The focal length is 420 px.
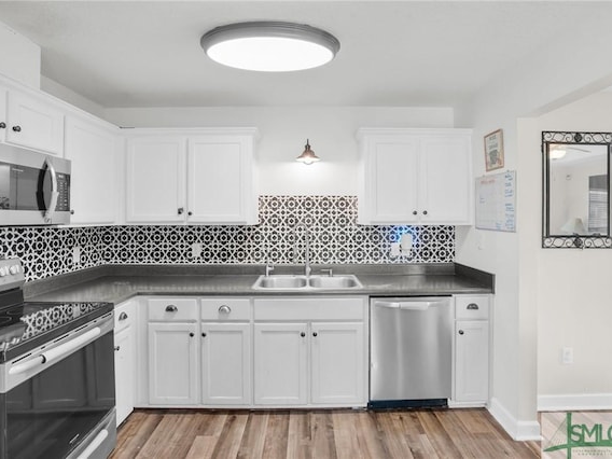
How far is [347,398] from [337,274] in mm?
1026

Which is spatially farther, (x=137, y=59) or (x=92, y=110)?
(x=92, y=110)

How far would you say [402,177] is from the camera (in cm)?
327

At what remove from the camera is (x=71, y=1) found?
1885 mm

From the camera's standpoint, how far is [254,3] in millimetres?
1892

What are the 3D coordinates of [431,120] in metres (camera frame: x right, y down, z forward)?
(1.08, -0.94, 3.61)

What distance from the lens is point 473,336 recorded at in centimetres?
295

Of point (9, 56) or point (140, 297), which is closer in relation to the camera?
point (9, 56)

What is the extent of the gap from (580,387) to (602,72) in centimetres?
227

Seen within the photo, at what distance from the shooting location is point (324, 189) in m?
3.62

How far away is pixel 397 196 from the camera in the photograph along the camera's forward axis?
3281mm

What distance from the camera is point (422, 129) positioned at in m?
3.26

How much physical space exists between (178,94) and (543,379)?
343 cm

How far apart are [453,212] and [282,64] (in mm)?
1789

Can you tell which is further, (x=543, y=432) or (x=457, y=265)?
(x=457, y=265)

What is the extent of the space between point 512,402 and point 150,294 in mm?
2468

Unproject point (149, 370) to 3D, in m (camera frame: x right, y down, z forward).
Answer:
(-1.07, 0.96, 2.89)

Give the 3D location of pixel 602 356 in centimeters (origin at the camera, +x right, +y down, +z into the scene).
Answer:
(213, 91, 302)

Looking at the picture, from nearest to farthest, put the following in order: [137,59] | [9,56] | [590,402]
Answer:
[9,56] < [137,59] < [590,402]

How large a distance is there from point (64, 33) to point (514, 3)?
2.21 m

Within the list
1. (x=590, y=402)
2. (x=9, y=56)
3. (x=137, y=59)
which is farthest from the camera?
(x=590, y=402)

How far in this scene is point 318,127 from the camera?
11.8 ft

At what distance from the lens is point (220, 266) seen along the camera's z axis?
3.57 meters
